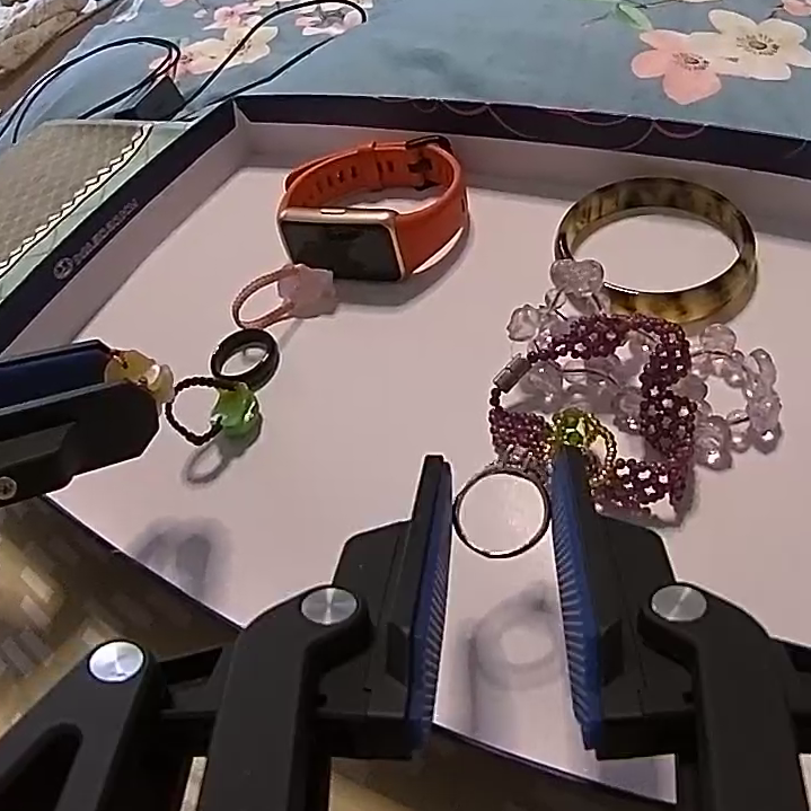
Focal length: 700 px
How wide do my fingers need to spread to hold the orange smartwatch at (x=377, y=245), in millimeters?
62 millimeters
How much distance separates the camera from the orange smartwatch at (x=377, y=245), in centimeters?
21.2 centimeters
